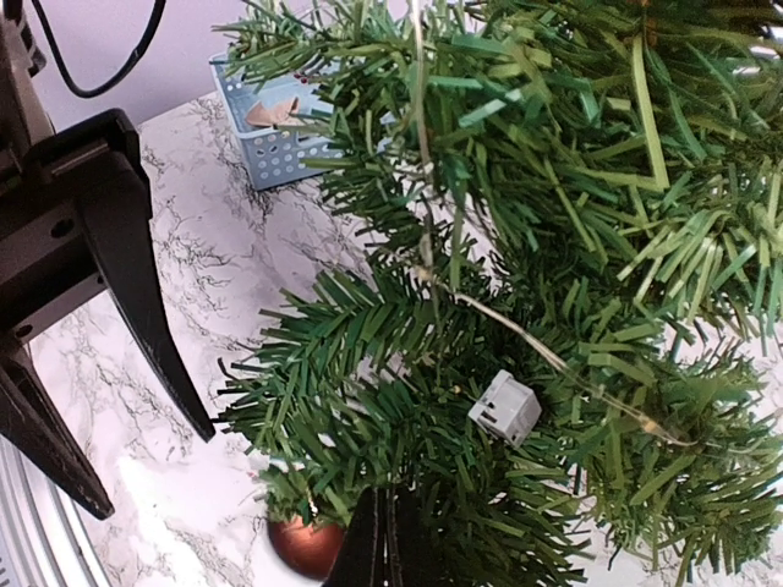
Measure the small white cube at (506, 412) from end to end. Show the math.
Real size ≈ 1.8 cm
Edge pixels: (491, 433), (525, 386)
Apparent size = √((525 - 491)² + (433 - 386)²) = 58 px
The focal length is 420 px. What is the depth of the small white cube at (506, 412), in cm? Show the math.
Depth = focal length × real size / apparent size = 420 × 1.8 / 58 = 13.0 cm
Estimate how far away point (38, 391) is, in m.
0.099
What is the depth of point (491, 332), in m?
0.152
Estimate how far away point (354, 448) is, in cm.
11.9
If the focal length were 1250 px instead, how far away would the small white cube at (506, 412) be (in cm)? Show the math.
Depth = focal length × real size / apparent size = 1250 × 1.8 / 58 = 38.8 cm
